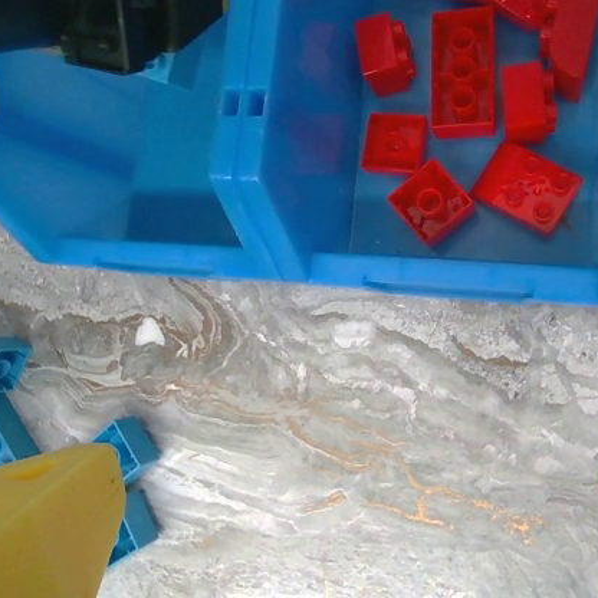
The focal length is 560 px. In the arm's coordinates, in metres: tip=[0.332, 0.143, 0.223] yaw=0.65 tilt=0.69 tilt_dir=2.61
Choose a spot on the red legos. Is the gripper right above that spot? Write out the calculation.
Red legos: at (463, 69)
Spot straight below the gripper: (486, 391)
Gap right in the picture ≈ 0.000 m
Gap up in the picture ≈ 0.166 m
Picture right, in the arm's axes = (cos(yaw), sin(yaw)) = (cos(0.65), sin(0.65)) = (0.796, 0.605)
Picture up, in the arm's axes = (-sin(yaw), cos(yaw)) = (-0.605, 0.796)
Move = gap right × picture right + gap up × picture up = 0.000 × (0.796, 0.605) + 0.166 × (-0.605, 0.796) = (-0.100, 0.132) m
New position = tip + move = (0.332, 0.143) + (-0.100, 0.132) = (0.232, 0.275) m
Distance to move = √((-0.100)² + 0.132²) = 0.166 m
Lined up (within 0.02 m)? 0.166 ≥ 0.02, so no
